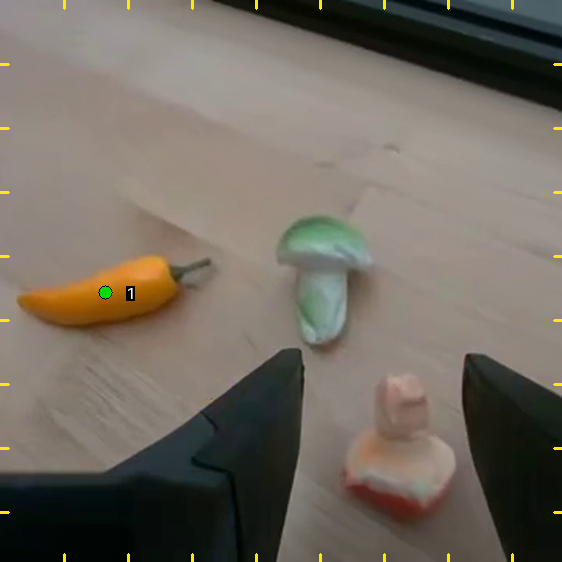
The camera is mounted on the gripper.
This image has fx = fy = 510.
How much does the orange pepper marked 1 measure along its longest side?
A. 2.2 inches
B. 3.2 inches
A
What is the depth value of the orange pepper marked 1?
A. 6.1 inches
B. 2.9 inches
A
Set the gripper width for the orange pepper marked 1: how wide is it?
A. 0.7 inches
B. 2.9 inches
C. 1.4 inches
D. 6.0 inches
A
